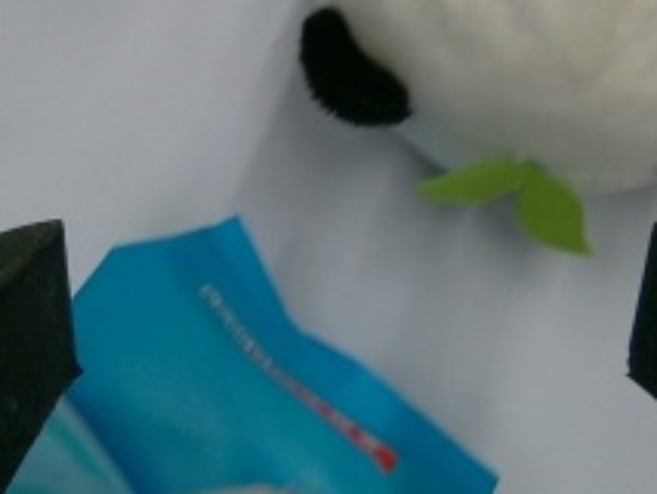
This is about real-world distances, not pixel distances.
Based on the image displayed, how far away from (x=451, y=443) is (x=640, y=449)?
0.218 feet

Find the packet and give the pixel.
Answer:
(257,406)

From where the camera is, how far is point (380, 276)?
230 millimetres

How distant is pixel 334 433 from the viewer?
0.16 meters

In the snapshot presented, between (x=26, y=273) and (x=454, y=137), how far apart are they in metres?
0.14

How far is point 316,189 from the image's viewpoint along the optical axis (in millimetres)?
242

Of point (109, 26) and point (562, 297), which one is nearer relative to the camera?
point (562, 297)

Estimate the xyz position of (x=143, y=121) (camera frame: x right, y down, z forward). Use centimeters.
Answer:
(-7.2, -4.8, 25.4)

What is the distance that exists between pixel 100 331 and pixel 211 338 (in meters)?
0.03

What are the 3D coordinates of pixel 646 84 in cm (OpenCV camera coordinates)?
(8.0, -4.1, 17.0)

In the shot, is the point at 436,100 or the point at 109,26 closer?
the point at 436,100

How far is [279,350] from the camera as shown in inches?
7.31

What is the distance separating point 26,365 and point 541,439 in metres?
0.17

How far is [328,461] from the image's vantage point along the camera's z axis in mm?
151

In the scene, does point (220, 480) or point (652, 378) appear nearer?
point (652, 378)

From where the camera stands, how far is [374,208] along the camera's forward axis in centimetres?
23.9

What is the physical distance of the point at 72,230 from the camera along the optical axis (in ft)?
0.79

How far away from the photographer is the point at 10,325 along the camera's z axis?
7.8cm
